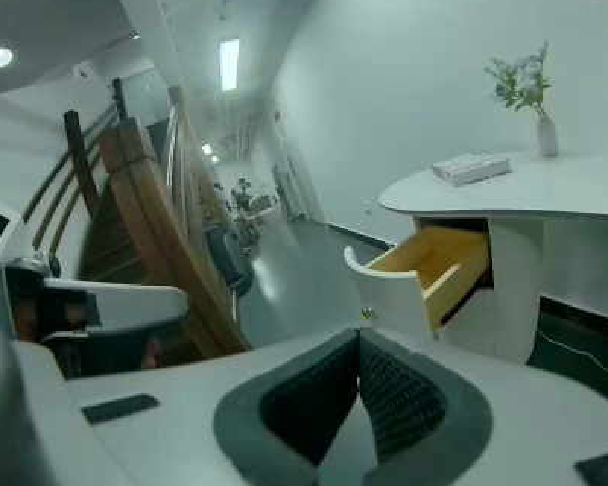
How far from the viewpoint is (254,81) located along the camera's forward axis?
2.859 metres

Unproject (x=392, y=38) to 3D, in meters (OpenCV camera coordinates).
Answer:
(0.399, -1.042, 0.843)

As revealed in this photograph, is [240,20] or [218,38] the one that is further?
[218,38]

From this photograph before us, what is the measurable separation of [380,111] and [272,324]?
159.3 centimetres

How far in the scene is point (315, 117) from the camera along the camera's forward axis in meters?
2.090

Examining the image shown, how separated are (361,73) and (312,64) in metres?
0.759

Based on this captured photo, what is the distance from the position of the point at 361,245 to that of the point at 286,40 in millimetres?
2322

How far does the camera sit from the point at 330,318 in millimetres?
1457

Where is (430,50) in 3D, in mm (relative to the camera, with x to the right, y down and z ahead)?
(514, -846, 696)

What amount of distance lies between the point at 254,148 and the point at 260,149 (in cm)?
11.9

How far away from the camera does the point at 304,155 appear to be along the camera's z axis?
2.821m

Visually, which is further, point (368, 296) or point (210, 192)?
point (210, 192)

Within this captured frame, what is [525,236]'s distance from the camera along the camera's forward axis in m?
0.384

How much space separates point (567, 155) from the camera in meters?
0.344

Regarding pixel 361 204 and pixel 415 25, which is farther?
pixel 361 204

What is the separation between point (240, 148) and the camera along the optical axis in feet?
13.397

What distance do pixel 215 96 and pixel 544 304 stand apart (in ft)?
13.979

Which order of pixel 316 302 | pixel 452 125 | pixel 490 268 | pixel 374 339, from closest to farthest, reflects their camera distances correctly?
pixel 374 339 → pixel 490 268 → pixel 452 125 → pixel 316 302

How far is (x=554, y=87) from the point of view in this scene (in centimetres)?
33.8

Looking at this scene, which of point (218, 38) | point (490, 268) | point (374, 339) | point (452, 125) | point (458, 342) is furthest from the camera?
point (218, 38)

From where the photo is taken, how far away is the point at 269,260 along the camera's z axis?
2.885 meters

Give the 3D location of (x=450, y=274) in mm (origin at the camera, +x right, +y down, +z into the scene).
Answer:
(291, 70, 402)

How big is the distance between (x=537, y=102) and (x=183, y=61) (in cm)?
314.4
